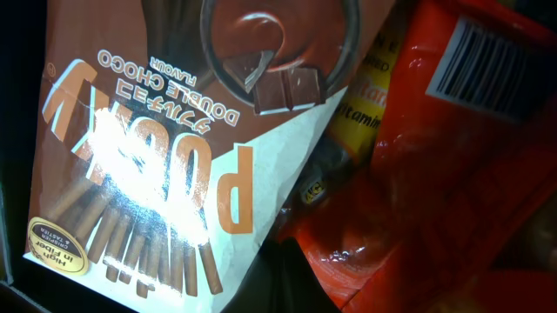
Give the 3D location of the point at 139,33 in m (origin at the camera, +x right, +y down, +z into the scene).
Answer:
(-0.036, -0.032, 0.074)

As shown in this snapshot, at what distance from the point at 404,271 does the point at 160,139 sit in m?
0.09

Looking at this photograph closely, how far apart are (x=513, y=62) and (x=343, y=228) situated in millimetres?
70

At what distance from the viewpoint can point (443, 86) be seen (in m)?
0.08

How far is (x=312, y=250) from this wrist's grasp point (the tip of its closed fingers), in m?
0.01

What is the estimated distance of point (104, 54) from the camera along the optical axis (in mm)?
77

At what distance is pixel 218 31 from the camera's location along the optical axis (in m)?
0.07

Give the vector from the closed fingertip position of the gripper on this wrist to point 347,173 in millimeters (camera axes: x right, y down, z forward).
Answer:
(24, -29, 1)

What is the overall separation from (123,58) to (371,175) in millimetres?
83

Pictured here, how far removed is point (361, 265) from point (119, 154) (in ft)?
0.28

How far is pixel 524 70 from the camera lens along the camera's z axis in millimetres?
80

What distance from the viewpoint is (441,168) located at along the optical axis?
0.288ft

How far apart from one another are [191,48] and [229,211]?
0.05 m

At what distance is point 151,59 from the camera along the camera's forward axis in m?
0.07

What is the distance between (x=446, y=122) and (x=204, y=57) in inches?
2.85

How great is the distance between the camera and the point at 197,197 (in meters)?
0.09

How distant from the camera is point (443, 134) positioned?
0.281ft

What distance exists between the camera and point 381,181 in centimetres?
9.3

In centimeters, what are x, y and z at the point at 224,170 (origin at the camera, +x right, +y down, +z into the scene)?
(-1.5, 0.5, 8.2)

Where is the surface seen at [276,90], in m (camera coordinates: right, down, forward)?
(0.000, -0.017, 0.073)

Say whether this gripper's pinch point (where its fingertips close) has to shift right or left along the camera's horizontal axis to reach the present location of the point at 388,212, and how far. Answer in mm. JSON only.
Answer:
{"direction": "right", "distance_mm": 37}
